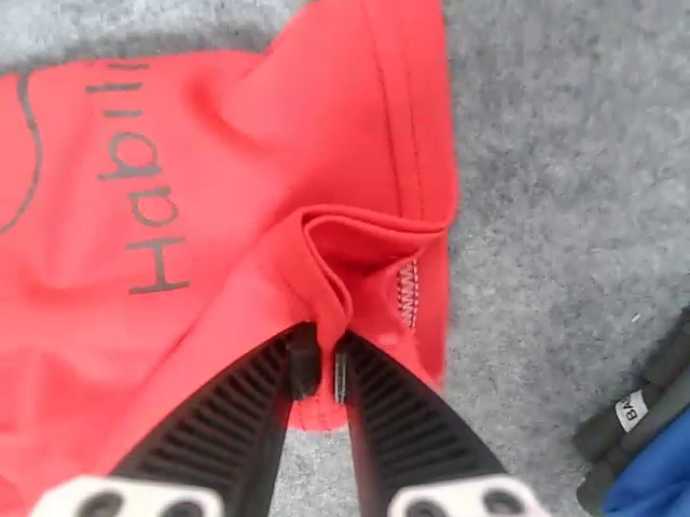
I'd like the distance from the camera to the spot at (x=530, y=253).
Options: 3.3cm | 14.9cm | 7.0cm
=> 14.9cm
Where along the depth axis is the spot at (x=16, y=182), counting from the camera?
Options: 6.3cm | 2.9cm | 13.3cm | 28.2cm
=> 13.3cm
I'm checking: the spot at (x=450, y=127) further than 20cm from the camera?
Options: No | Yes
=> No
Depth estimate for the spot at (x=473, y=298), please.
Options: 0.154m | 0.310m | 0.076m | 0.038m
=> 0.154m
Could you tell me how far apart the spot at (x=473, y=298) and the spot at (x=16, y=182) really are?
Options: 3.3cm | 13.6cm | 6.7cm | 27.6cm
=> 13.6cm
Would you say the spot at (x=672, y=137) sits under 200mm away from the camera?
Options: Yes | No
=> Yes
